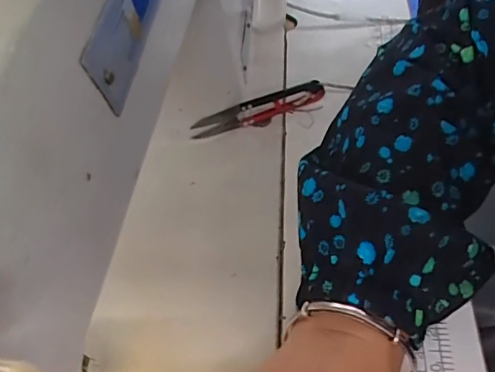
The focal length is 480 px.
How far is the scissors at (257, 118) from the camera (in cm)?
36.7
